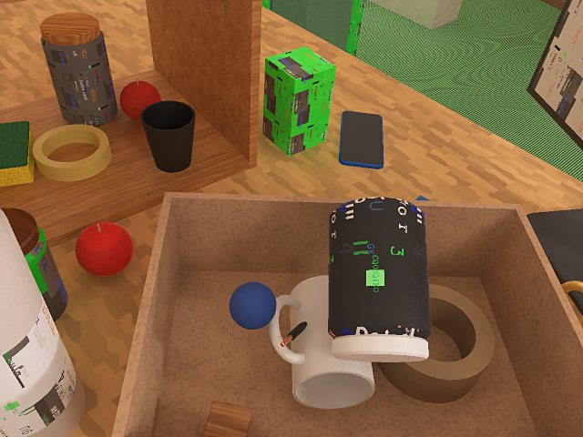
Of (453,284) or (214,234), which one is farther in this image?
(453,284)

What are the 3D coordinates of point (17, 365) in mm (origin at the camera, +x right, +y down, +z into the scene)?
(-196, 106, 369)

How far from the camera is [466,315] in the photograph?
532 millimetres

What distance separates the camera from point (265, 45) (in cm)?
103.1

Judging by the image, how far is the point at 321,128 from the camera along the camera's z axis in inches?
31.04

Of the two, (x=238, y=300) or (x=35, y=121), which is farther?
(x=35, y=121)

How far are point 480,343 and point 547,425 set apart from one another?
0.300ft

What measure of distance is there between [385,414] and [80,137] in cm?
55.8

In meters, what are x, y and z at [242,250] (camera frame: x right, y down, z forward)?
(-0.056, 0.037, 0.587)

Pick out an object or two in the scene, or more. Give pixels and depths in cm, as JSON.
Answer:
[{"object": "phone", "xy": [362, 140], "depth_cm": 81.1}, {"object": "box", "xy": [297, 99], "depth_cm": 71.6}, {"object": "jar", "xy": [378, 281], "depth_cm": 40.4}]

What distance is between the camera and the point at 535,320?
506mm

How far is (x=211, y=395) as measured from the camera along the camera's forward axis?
1.645ft

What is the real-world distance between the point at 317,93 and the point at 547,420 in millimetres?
490

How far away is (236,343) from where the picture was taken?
544mm

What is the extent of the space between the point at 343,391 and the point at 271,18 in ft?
2.855

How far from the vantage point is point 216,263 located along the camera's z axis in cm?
60.1

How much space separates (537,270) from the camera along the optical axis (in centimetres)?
50.4

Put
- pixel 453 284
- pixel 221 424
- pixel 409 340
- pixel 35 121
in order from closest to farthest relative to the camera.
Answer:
pixel 409 340
pixel 221 424
pixel 453 284
pixel 35 121
